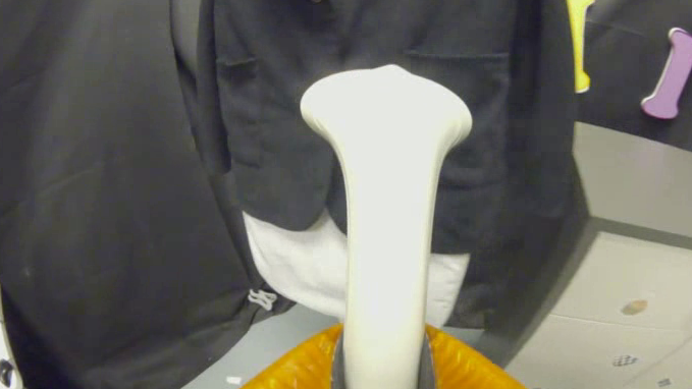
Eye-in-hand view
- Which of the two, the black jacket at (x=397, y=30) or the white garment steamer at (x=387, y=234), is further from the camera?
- The black jacket.
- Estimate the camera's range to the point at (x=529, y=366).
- 376 mm.
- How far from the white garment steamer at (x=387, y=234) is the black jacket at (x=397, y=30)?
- 243 mm.
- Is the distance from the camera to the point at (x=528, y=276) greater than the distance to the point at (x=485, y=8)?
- Yes.
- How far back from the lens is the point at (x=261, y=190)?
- 429 mm.
